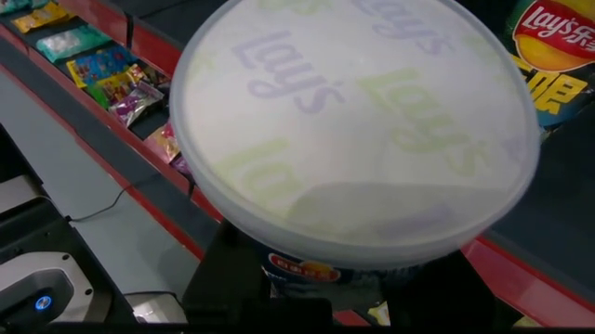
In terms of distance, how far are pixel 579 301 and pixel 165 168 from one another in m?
0.811

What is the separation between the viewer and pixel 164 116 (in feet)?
2.945

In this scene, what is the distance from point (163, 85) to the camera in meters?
0.953

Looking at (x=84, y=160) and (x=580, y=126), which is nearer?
(x=580, y=126)

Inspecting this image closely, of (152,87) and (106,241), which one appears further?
(106,241)

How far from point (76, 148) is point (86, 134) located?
0.088m

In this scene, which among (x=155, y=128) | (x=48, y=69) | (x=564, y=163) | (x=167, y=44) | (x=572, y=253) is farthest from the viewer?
(x=48, y=69)

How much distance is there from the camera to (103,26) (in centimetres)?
46.2

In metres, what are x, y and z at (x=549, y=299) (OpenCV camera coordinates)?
(0.203, 0.106, 0.246)

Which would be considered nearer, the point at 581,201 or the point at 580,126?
the point at 581,201

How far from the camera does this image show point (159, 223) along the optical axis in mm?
1209

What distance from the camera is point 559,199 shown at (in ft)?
0.938

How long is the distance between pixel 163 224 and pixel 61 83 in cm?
59.6

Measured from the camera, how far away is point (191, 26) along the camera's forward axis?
1.400ft

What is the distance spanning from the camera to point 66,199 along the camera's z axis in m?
1.268

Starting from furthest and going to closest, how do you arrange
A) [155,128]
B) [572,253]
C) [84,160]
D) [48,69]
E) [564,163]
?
[84,160] → [48,69] → [155,128] → [564,163] → [572,253]

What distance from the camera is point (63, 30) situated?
109.4cm

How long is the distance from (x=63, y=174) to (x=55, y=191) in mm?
79

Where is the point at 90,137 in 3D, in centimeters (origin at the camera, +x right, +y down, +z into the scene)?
(-92.6, -13.3, 137.7)

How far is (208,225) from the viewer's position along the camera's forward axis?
111.5cm

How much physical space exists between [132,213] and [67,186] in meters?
0.330

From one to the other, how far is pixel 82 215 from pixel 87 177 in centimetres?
18.0

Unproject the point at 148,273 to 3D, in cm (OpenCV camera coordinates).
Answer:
(-54.2, 38.9, 112.2)
